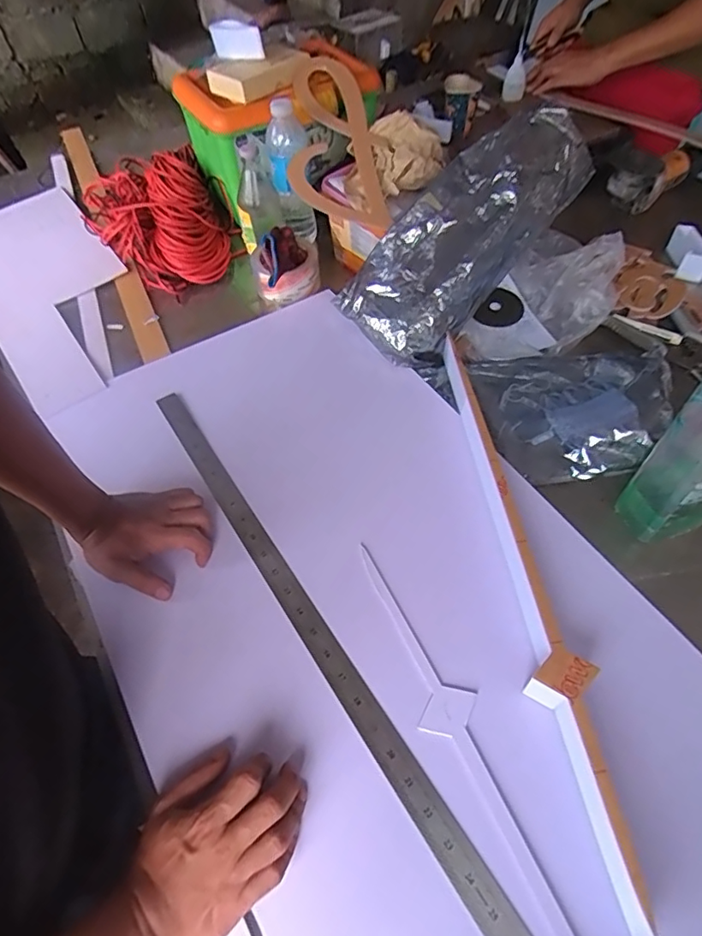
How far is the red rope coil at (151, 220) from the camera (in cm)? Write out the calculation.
Endpoints: (125, 158), (198, 286)
Real span ≈ 24.7 cm
Apparent span = √((198 − 125)² + (286 − 158)²) = 147 px
Focal length ≈ 540 px
Distance = focal length × real span / apparent span = 540 × 24.7 / 147 = 90.7 cm
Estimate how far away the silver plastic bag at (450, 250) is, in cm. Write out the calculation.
Endpoints: (567, 112), (369, 339)
Real span ≈ 40.4 cm
Apparent span = √((567 − 369)² + (339 − 112)²) = 301 px
Distance = focal length × real span / apparent span = 540 × 40.4 / 301 = 72.5 cm
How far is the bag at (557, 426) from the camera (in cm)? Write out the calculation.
Endpoints: (485, 422), (672, 407)
Real span ≈ 22.5 cm
Apparent span = √((672 − 485)² + (422 − 407)²) = 188 px
Distance = focal length × real span / apparent span = 540 × 22.5 / 188 = 64.6 cm
